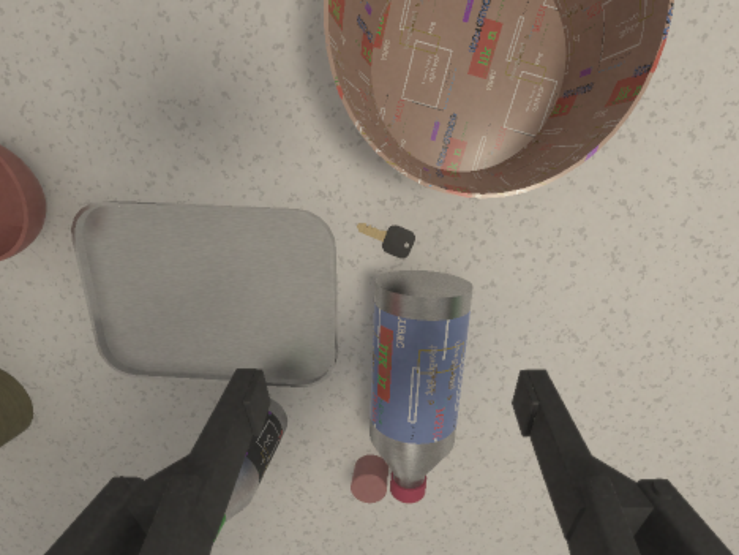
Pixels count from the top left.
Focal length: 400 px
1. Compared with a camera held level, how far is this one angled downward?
about 74°
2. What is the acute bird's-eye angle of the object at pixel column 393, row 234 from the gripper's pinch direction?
about 22°
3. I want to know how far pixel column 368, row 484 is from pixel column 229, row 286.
about 20 centimetres
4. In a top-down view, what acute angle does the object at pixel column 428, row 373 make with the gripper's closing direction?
about 87°
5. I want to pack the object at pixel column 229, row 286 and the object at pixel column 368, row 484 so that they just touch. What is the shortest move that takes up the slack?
about 9 centimetres
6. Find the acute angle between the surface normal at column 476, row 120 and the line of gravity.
about 0°
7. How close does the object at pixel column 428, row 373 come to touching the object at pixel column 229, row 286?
about 4 centimetres
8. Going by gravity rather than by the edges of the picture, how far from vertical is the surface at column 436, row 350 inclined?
about 72°
